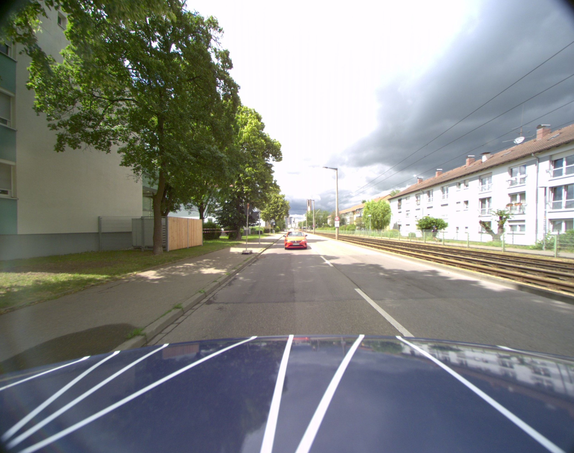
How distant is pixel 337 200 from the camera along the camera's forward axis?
27692mm

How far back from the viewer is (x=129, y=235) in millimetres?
13781

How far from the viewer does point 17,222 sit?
8326 millimetres

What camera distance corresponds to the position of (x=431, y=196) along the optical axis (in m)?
35.4

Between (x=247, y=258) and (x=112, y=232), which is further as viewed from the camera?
(x=112, y=232)

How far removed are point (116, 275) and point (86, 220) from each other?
657 cm

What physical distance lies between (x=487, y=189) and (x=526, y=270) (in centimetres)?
2119

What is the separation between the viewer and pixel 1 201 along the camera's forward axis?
309 inches

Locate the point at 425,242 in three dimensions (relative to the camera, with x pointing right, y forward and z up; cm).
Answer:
(1348, 1999, -160)

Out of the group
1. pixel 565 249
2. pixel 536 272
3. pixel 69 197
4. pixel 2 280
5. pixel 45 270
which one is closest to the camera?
pixel 2 280

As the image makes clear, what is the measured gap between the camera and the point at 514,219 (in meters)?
18.0

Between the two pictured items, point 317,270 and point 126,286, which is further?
point 317,270

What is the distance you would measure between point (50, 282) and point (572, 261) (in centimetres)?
1996

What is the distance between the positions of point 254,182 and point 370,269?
55.3 ft

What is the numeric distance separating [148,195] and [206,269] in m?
12.3

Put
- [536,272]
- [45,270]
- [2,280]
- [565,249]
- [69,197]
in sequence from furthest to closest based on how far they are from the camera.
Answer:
[565,249]
[69,197]
[536,272]
[45,270]
[2,280]

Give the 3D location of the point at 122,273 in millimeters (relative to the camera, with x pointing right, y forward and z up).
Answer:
(-5514, 7084, -1569)

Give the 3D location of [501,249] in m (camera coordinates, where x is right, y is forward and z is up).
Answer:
(13.20, 12.45, -1.44)

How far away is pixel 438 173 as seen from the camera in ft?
126

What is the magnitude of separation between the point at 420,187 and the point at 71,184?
45497 millimetres

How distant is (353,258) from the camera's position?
11527 millimetres

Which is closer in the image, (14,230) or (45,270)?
(45,270)

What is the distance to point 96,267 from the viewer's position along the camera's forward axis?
26.0 ft
